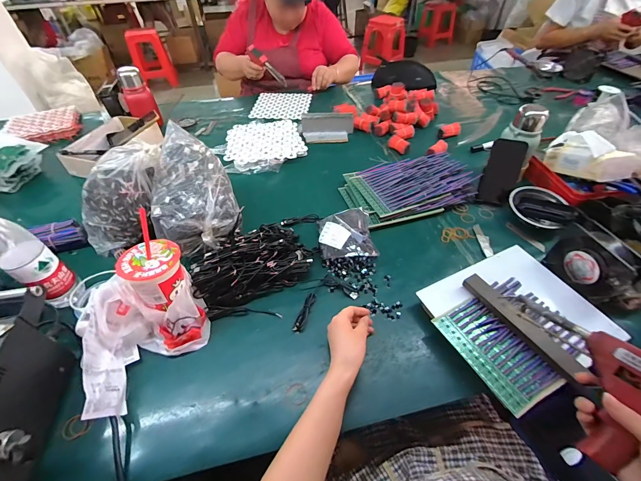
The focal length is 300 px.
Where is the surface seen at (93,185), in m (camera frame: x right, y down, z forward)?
(-0.433, -0.106, 0.573)

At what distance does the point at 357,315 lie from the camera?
521 millimetres

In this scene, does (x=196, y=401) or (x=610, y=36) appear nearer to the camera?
(x=196, y=401)

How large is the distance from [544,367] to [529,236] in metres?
0.339

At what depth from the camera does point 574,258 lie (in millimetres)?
560

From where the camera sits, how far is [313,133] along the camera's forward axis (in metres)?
0.984

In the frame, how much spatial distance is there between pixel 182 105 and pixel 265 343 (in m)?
0.980

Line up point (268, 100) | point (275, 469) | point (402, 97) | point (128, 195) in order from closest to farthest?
point (275, 469)
point (128, 195)
point (402, 97)
point (268, 100)

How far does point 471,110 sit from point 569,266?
96.6cm

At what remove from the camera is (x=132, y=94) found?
0.983 m

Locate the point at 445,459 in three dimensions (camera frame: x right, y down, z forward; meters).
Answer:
(0.191, 0.333, 0.456)

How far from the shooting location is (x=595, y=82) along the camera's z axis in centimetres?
137.4

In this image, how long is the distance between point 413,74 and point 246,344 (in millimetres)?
1178

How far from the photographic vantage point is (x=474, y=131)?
1.332 meters

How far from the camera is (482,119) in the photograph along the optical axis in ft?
4.179

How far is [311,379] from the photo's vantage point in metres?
0.484

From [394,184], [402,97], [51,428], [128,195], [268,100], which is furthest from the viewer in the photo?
[268,100]

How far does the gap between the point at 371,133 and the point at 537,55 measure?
1764mm

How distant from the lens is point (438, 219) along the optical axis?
2.406 feet

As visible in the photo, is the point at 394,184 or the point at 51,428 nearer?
the point at 51,428

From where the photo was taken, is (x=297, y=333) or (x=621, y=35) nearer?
(x=297, y=333)

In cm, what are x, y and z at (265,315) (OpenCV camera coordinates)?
(-10.1, 13.9, 55.7)

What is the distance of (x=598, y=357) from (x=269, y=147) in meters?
0.863
